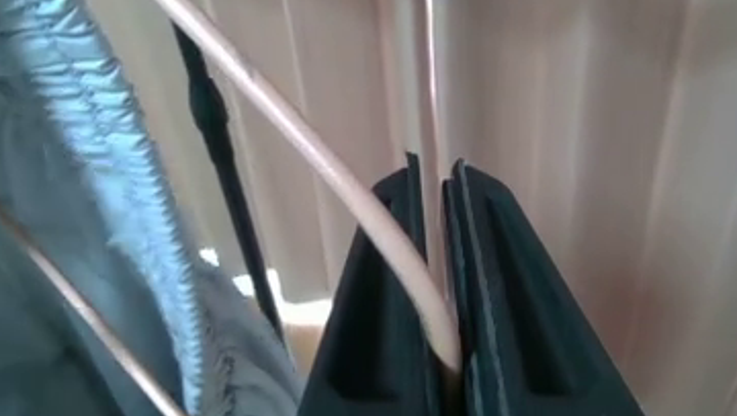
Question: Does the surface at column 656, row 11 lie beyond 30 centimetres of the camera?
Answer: Yes.

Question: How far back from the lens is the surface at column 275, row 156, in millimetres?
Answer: 1067 millimetres.

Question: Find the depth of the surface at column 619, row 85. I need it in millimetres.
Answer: 682 millimetres.

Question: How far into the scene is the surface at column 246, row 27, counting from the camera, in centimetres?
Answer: 90.6 centimetres.

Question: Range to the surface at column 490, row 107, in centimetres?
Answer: 77.8 centimetres.

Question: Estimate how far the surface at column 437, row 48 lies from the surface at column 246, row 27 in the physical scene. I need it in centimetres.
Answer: 28.8 centimetres.

